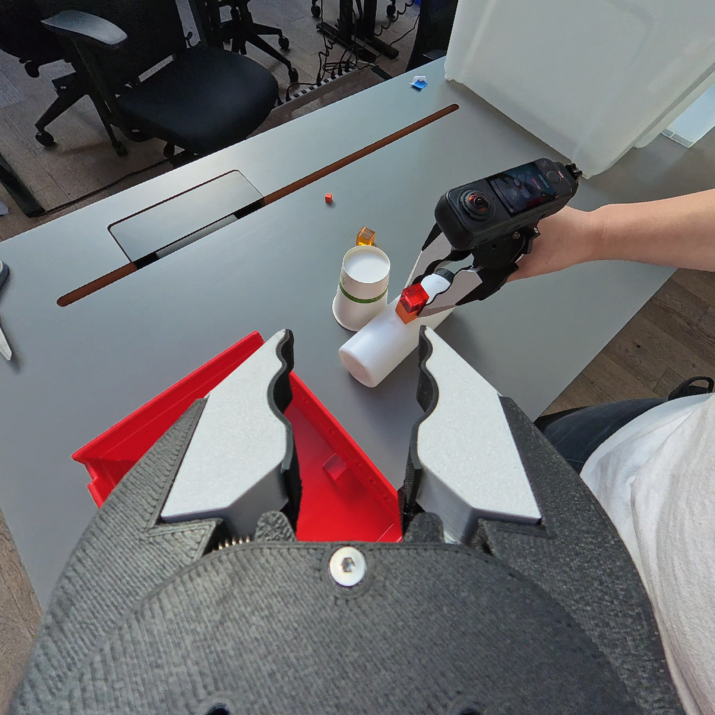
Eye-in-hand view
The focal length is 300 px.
So how far away from us is point (24, 527) in this picture?
Answer: Estimated at 35.0 centimetres.
How far back from the lens is point (617, 623)?
Answer: That's 4.7 centimetres.
Which has the lower depth value, point (701, 139) or point (693, 95)?
Answer: Point (693, 95), by the look of it.
